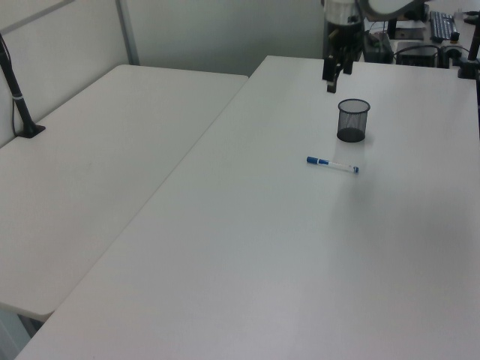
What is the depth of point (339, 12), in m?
0.95
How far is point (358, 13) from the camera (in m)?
0.95
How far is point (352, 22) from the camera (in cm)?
96.0
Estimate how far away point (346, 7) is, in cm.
93.7
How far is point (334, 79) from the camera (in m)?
1.05
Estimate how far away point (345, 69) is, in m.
1.13
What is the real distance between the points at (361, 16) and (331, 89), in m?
0.18
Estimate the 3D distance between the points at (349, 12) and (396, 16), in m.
0.12
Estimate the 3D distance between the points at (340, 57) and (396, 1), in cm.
22.5
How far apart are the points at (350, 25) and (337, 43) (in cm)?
4.6
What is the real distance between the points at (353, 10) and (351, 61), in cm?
18.4
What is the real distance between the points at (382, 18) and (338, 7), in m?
0.12
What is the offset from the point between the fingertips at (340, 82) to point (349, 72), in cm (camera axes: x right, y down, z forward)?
2.8, -3.0, 1.7
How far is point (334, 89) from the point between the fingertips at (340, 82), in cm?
5.2
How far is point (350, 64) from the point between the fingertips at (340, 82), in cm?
5.3
